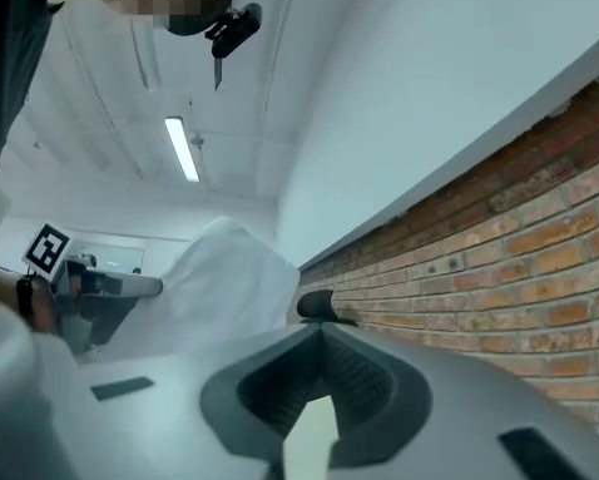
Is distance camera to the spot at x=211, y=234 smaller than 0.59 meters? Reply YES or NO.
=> YES
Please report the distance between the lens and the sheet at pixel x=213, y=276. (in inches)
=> In this image, the depth of the sheet at pixel x=213, y=276 is roughly 11.6 inches.
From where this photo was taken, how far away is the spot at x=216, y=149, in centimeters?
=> The camera is separated from the spot at x=216, y=149 by 268.9 centimeters.
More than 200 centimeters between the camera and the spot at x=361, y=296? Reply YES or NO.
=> NO
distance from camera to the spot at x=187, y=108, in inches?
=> The distance from the camera to the spot at x=187, y=108 is 77.4 inches.
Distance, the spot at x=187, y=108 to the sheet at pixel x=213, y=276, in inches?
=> The estimated distance from the sheet at pixel x=213, y=276 to the spot at x=187, y=108 is 109.0 inches.
